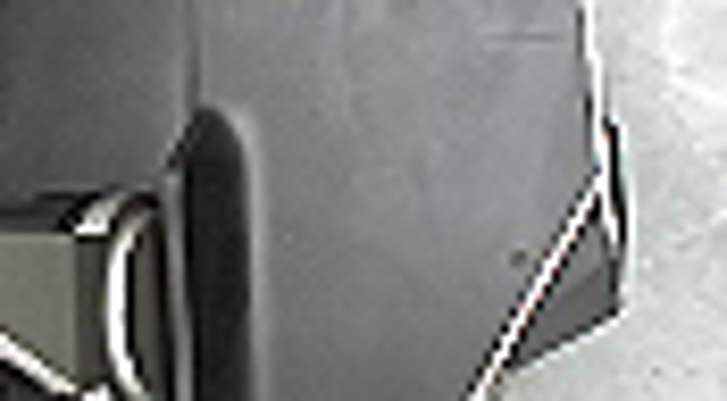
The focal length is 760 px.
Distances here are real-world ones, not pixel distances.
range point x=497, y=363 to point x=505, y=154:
0.108 meters
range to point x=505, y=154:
0.404 meters
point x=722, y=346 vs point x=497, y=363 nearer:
point x=497, y=363
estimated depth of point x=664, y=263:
0.669 meters
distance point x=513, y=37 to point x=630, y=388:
0.388 meters
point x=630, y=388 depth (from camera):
0.670 meters
